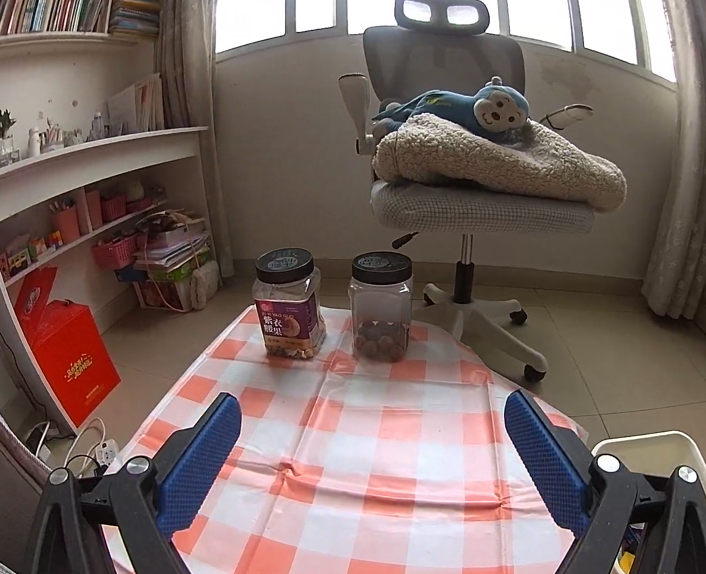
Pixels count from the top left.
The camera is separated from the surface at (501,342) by 81.8 cm.
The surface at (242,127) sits 126.6 cm from the camera.
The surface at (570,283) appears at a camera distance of 125.2 cm.
